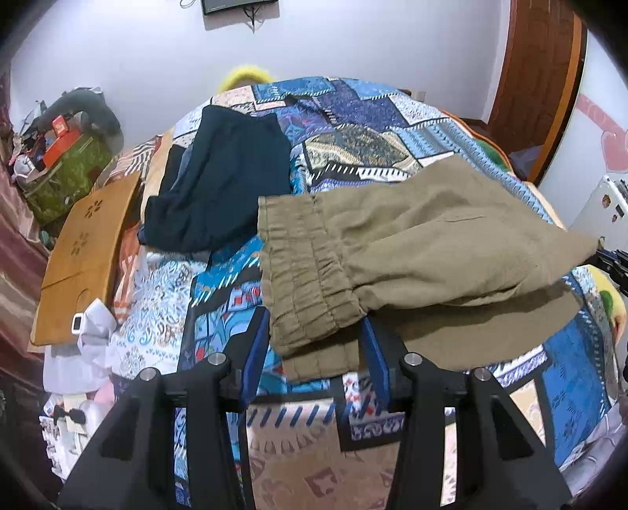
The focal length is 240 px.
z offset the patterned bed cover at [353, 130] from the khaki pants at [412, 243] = 0.296 meters.
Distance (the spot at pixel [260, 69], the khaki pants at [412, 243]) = 1.474 meters.
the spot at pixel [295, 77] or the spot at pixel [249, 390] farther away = The spot at pixel [295, 77].
